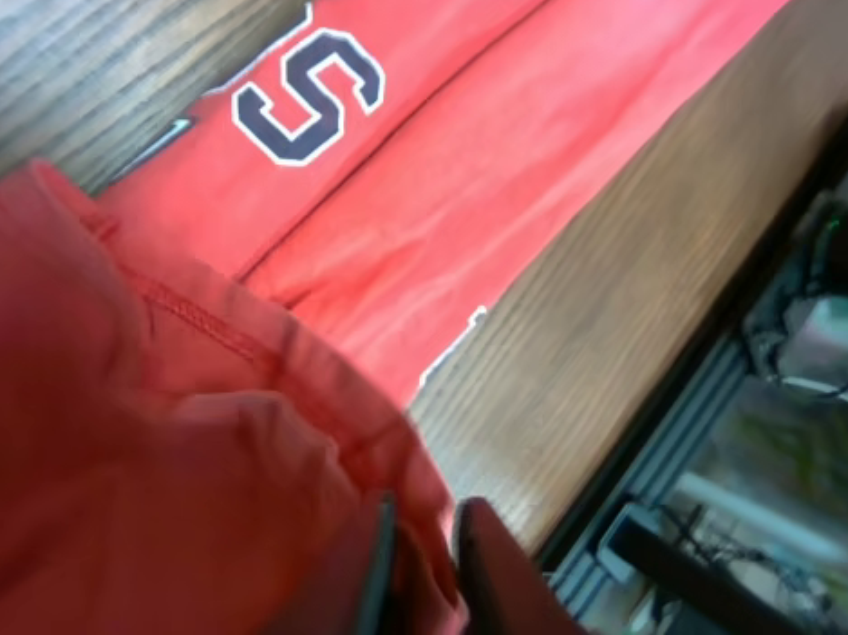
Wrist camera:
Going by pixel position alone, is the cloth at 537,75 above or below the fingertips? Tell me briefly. The cloth at 537,75 appears above the fingertips in the picture.
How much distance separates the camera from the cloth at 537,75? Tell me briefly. The depth of the cloth at 537,75 is 24.7 centimeters.
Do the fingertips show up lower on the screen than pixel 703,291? Yes.
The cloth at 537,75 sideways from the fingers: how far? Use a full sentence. Centering the tool tip on the cloth at 537,75 calls for a sideways translation of 4.6 centimeters right.
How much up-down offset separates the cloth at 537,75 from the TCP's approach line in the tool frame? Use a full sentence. According to the wrist camera, the cloth at 537,75 sits relative to the claw's center line at 5.3 centimeters up.
